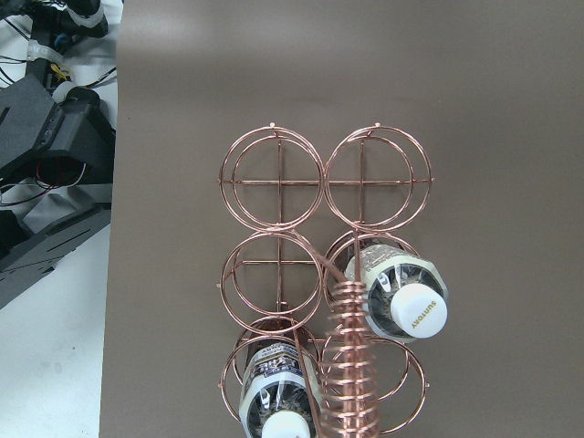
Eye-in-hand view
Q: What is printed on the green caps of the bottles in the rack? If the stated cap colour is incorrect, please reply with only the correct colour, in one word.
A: White
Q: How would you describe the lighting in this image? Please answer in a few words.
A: Fairly even, slightly dim indoor lighting
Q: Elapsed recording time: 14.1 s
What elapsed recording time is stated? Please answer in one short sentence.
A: The stated elapsed recording time is 14.1 seconds.
Q: What depth would a depth sensor at the camera report for the basket at 274,180? No need to be exact.
A: about 46 centimetres
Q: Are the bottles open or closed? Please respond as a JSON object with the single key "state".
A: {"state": "closed"}
